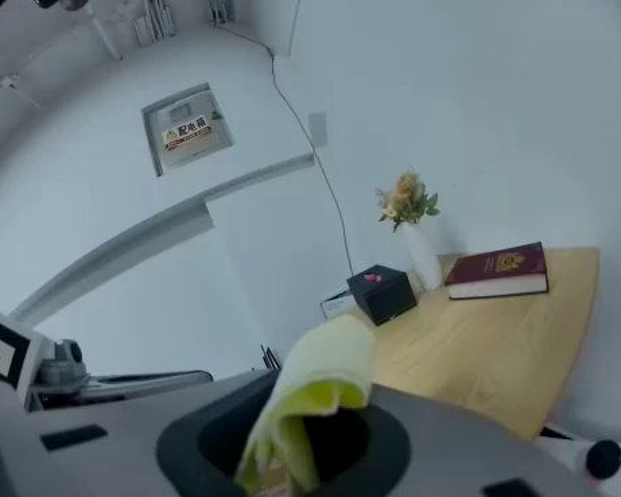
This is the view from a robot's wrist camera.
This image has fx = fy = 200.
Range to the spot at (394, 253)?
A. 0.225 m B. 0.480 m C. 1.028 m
C
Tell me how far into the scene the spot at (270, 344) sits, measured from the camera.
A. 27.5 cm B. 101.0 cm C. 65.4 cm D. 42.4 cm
B
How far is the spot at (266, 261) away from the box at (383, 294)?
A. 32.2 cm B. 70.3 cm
B
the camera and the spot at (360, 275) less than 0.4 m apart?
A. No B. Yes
A
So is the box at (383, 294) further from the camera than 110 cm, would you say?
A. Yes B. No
B
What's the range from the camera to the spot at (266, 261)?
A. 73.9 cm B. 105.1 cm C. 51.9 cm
B
